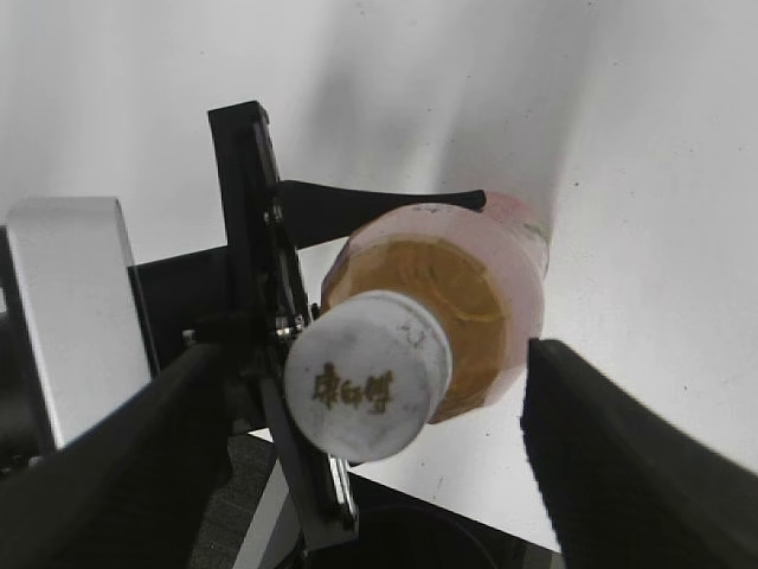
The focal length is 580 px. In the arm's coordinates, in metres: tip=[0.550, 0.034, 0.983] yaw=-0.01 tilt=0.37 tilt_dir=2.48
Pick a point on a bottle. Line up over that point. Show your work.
Bottle: pixel (377, 343)
Going straight down, the gripper lands at: (376, 384)
Gap right in the picture ~ 0.003 m
Gap up in the picture ~ 0.012 m
Picture right, in the arm's axes = (cos(yaw), sin(yaw)) = (cos(-0.01), sin(-0.01)) = (1.000, -0.010)
Picture up, in the arm's axes = (-sin(yaw), cos(yaw)) = (0.010, 1.000)
Move = gap right * picture right + gap up * picture up = 0.003 * (1.000, -0.010) + 0.012 * (0.010, 1.000) = (0.003, 0.012) m
New position = tip + move = (0.550, 0.034) + (0.003, 0.012) = (0.553, 0.046) m
Distance to move = sqrt(0.003**2 + 0.012**2) = 0.012 m
Lined up before moving (within 0.02 m)? 0.012 < 0.02, so yes
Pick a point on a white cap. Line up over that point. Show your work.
White cap: pixel (370, 368)
Going straight down, the gripper lands at: (376, 384)
Gap right in the picture ~ 0.002 m
Gap up in the picture ~ 0.007 m
Picture right, in the arm's axes = (cos(yaw), sin(yaw)) = (cos(-0.01), sin(-0.01)) = (1.000, -0.010)
Picture up, in the arm's axes = (-sin(yaw), cos(yaw)) = (0.010, 1.000)
Move = gap right * picture right + gap up * picture up = 0.002 * (1.000, -0.010) + 0.007 * (0.010, 1.000) = (0.002, 0.007) m
New position = tip + move = (0.550, 0.034) + (0.002, 0.007) = (0.552, 0.041) m
Distance to move = sqrt(0.002**2 + 0.007**2) = 0.007 m
Lined up before moving (within 0.02 m)? 0.007 < 0.02, so yes
